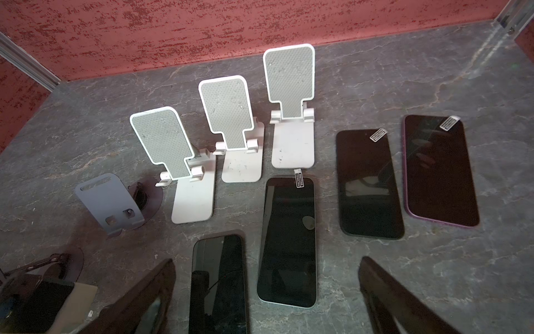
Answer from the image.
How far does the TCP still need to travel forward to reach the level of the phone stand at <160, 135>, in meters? 0.171 meters
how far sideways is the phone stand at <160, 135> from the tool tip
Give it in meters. 0.131 meters to the left
